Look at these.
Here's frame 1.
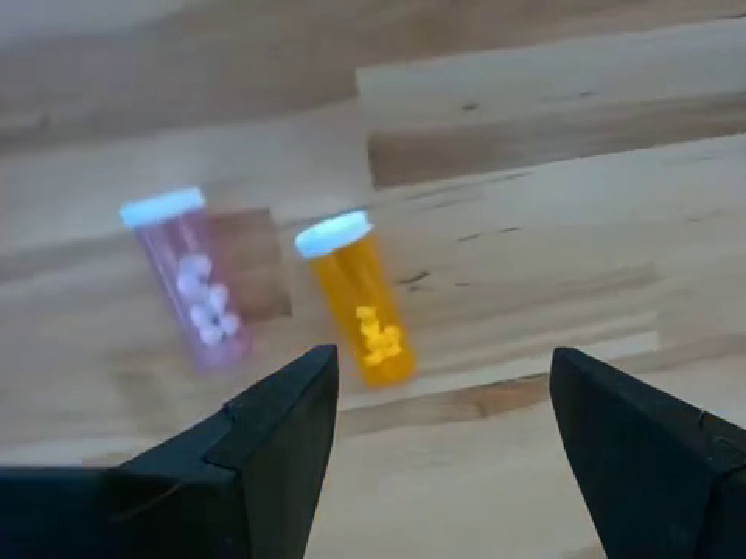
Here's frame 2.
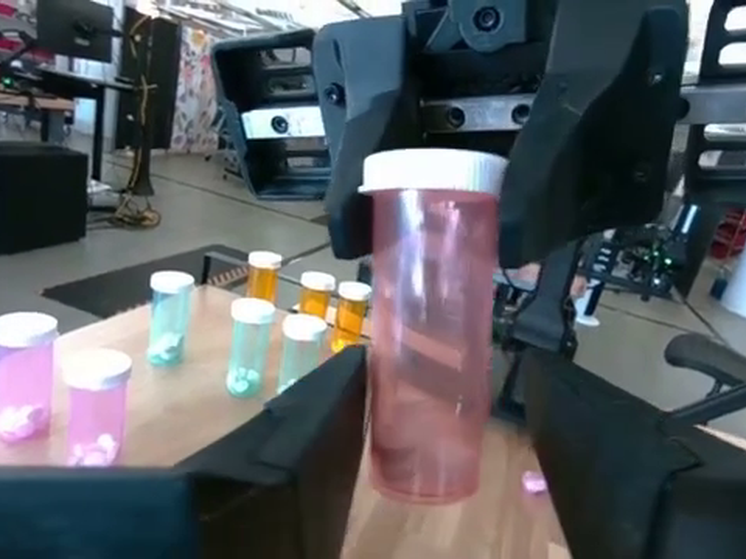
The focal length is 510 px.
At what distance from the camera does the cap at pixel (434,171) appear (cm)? 9.5 cm
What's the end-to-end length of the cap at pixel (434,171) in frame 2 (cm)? 2.8 cm
